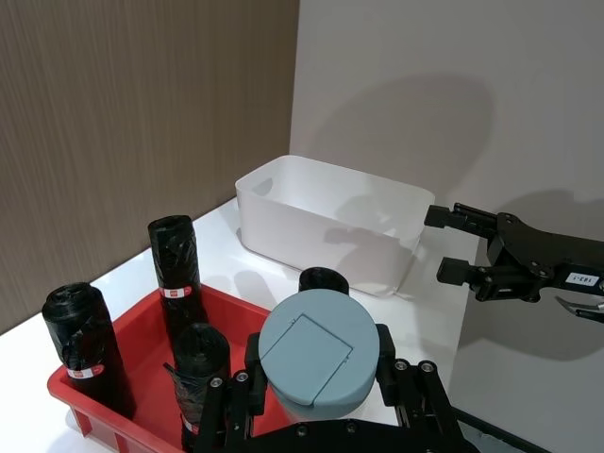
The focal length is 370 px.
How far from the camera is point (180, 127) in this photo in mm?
607

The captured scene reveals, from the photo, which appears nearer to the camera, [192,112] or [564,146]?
[192,112]

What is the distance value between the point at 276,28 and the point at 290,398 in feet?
2.507

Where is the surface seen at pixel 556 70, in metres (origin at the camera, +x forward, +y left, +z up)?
(0.659, -0.452, 0.270)

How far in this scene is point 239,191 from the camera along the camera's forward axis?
57.7 centimetres

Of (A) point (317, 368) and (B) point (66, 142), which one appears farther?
(B) point (66, 142)

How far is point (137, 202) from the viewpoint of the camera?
0.572m

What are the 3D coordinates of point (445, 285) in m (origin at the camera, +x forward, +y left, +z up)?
(0.600, -0.230, -0.104)

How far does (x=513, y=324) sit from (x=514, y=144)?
1.402 feet

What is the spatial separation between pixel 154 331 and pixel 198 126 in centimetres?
36.3

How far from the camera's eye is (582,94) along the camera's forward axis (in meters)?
0.656

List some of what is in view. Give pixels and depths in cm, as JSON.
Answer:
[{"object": "pale blue-grey lid", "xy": [316, 354], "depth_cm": 15.8}]

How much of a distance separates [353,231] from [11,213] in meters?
0.409

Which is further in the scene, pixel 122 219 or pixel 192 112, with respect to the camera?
pixel 192 112

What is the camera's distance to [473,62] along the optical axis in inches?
27.93

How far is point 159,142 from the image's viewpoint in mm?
577

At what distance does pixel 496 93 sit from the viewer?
71.1 cm

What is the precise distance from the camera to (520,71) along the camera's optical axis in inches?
26.84
